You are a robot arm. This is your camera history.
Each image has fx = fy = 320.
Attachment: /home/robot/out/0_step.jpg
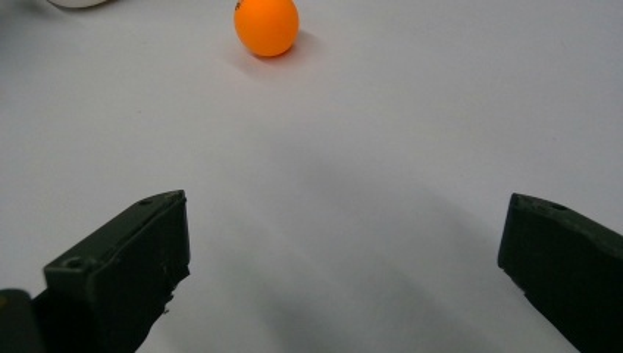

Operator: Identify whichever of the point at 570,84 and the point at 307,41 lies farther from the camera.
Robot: The point at 307,41.
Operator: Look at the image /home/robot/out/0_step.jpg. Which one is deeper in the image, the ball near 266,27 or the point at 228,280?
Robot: The ball near 266,27.
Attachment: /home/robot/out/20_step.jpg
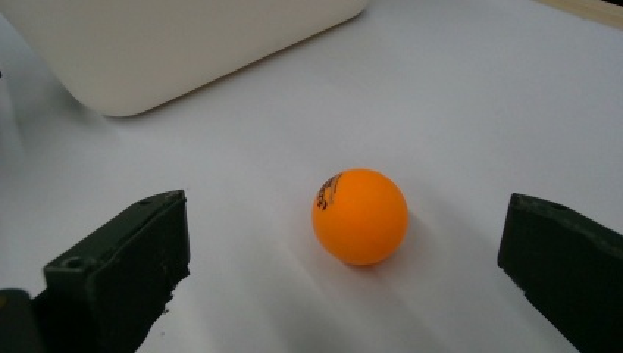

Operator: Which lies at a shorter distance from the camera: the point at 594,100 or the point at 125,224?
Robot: The point at 125,224.
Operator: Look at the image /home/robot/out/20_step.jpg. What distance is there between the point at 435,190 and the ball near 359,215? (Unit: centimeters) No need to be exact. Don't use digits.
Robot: Seven centimetres.
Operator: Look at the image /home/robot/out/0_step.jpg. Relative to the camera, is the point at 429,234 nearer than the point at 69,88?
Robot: Yes.
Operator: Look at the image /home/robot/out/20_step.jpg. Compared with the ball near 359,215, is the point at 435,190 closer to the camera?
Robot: No.
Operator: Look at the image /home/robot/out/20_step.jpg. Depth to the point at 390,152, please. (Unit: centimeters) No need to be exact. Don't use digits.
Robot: Eighteen centimetres.
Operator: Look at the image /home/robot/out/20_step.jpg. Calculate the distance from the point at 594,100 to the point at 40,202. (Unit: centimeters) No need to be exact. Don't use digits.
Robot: Thirty-three centimetres.
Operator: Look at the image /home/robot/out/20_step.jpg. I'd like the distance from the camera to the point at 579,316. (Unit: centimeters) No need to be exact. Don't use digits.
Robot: Seven centimetres.
